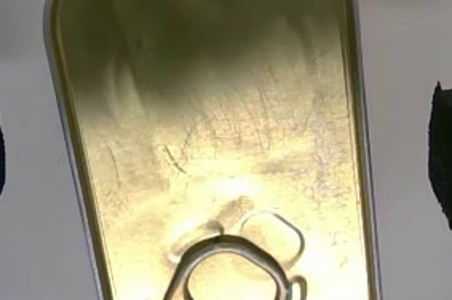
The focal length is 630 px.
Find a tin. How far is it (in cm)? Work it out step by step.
Position in the image: (214, 96)
Endpoints: (76, 186), (366, 141)
Size in the image = √((366 - 76)² + (186 - 141)²) = 293 px
Real size ≈ 5.5 cm
Depth = focal length · real size / size in the image = 630 · 5.5 / 293 = 11.8 cm
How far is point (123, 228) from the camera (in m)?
0.119
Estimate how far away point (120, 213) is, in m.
0.118
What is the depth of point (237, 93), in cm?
11.5
